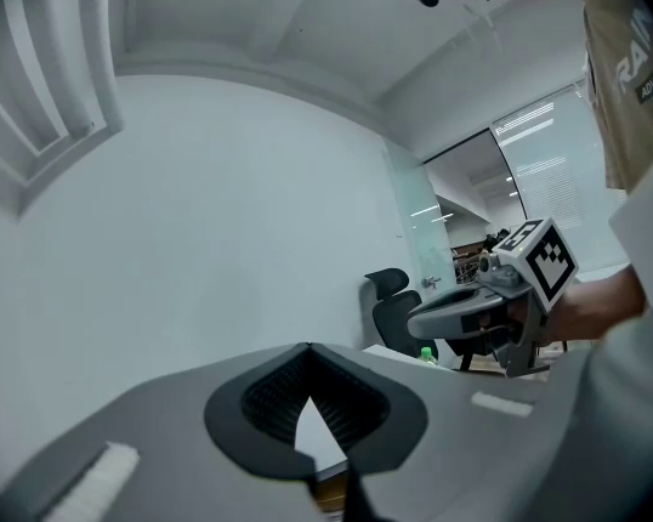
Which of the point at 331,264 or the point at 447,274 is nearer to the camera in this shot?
the point at 331,264

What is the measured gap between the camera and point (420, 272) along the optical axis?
4.948 feet

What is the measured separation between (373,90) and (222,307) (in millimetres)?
3070

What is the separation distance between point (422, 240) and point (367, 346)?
1.112m

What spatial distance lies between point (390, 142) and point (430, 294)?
153.7 cm

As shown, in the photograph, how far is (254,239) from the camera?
31.36 inches

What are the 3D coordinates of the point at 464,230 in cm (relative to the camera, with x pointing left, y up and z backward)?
(-481.9, 105.5, -556.3)

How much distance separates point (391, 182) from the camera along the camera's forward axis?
5.135ft

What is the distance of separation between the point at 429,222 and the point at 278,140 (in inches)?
62.74

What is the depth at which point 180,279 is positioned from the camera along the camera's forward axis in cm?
59.3

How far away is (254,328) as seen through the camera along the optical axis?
73.3 cm

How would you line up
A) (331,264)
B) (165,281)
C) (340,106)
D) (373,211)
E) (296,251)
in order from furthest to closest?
(340,106), (373,211), (331,264), (296,251), (165,281)

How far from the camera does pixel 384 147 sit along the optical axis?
5.319 ft

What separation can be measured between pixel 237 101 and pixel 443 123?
88.92 inches

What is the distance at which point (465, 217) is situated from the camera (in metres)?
5.435

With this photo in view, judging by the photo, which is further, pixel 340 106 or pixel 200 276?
pixel 340 106

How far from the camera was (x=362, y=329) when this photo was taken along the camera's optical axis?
1.078 metres

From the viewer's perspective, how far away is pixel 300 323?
0.859 metres

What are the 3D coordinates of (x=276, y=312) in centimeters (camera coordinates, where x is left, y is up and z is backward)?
(22.8, -23.7, -80.1)

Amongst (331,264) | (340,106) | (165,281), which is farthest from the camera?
(340,106)

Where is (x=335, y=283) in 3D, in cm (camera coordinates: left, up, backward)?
(-5.1, -12.6, -101.9)

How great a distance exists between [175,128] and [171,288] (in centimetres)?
79.1

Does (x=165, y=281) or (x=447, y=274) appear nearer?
(x=165, y=281)
